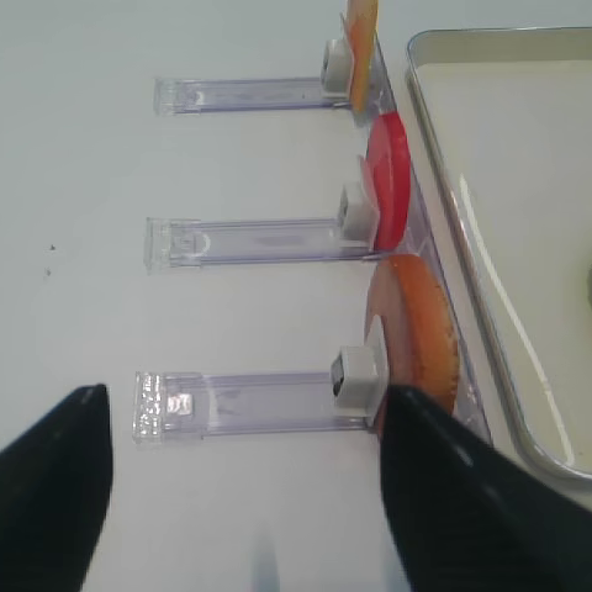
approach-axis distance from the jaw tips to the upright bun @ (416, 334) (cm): 12
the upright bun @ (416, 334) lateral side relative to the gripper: right
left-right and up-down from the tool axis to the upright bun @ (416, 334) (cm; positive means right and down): 7, 5
